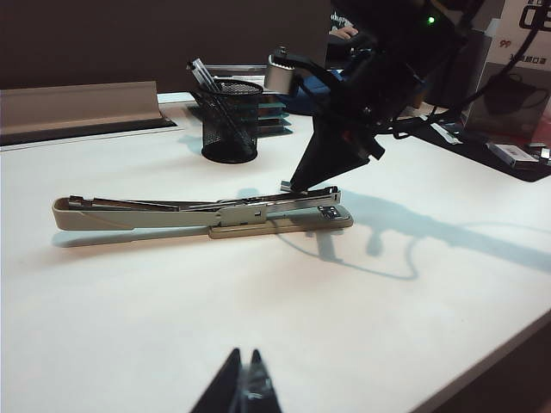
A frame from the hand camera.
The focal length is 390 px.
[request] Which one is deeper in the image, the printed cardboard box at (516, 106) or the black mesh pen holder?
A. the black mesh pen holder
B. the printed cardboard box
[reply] B
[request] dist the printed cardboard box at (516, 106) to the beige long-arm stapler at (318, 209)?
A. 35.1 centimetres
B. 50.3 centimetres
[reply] B
